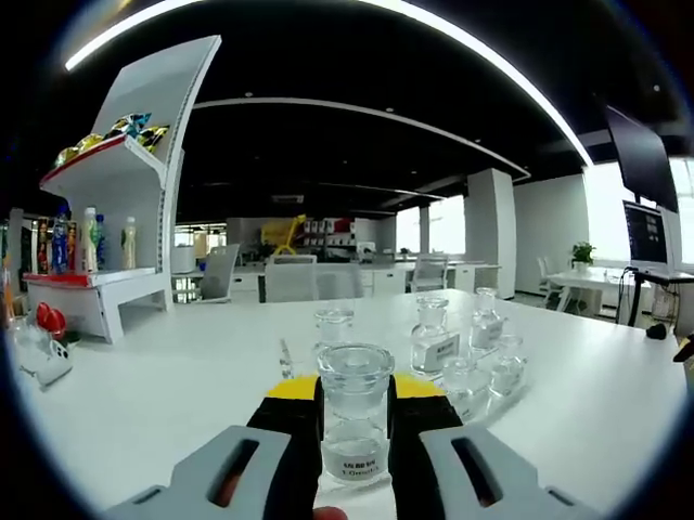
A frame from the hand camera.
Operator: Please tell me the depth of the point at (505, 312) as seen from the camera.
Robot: Roughly 669 millimeters.
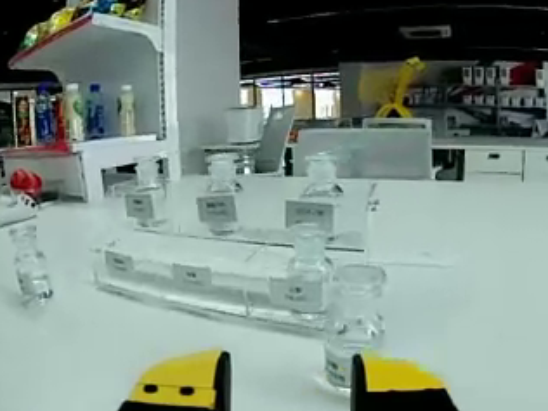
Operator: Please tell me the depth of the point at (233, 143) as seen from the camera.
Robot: Roughly 2839 millimeters.
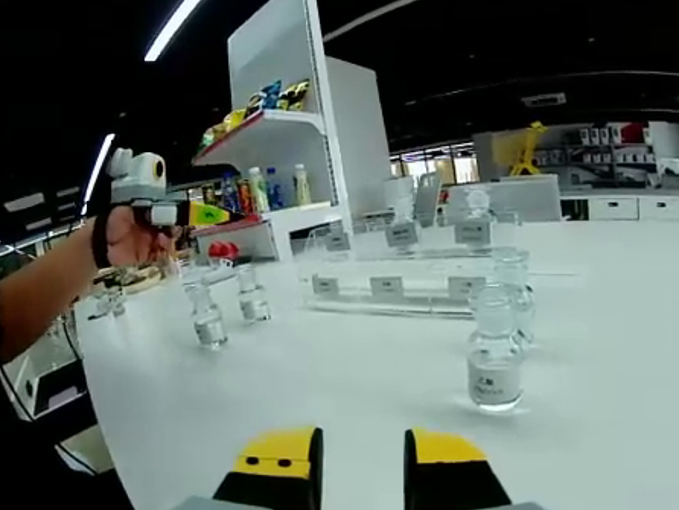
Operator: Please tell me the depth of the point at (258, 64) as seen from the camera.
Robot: Roughly 1429 millimeters.
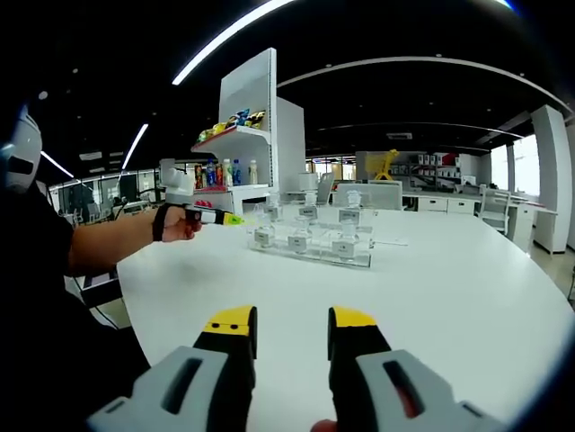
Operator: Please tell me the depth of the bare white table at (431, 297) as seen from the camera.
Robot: Roughly 231 millimeters.
